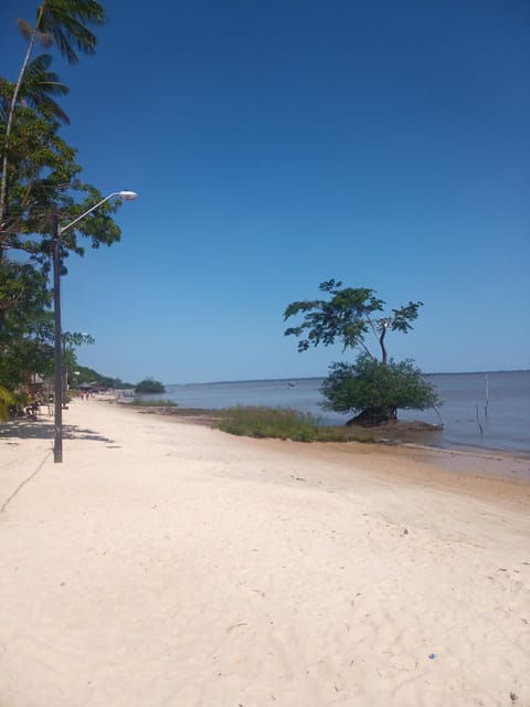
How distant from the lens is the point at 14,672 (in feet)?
10.3

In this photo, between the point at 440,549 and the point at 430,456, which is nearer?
the point at 440,549

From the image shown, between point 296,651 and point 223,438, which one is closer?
point 296,651

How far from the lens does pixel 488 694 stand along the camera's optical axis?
9.98 ft

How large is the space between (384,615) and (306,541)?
1767 millimetres

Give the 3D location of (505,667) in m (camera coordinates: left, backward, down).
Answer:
(-1.74, -3.28, 2.27)

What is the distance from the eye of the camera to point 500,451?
55.8ft

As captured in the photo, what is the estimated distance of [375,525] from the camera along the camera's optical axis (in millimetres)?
6426

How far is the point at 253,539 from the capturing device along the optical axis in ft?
18.4

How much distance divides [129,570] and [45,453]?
763 cm

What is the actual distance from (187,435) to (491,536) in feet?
46.2

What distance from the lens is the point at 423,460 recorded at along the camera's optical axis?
15.5 metres

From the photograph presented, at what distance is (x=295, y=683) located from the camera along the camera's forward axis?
3148mm

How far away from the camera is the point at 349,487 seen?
9.43 metres

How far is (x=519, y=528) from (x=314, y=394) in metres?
68.8

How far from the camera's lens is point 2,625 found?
11.9 feet

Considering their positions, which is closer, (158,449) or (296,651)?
(296,651)

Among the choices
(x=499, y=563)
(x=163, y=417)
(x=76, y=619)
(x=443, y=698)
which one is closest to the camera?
(x=443, y=698)

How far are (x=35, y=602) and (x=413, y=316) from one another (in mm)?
25574

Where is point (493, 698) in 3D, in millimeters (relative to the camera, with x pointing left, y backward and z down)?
(-1512, -3006, 2288)

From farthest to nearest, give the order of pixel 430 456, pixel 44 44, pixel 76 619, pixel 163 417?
pixel 163 417, pixel 430 456, pixel 44 44, pixel 76 619

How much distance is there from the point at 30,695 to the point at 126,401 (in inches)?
2468

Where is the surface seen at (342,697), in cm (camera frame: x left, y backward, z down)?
(-52, -303, 230)
